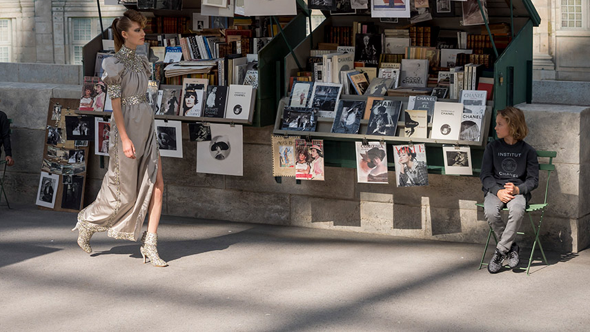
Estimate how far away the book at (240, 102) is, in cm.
710.5
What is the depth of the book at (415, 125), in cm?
653.1
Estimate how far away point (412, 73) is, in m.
7.215
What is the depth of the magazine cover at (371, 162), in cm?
664.5
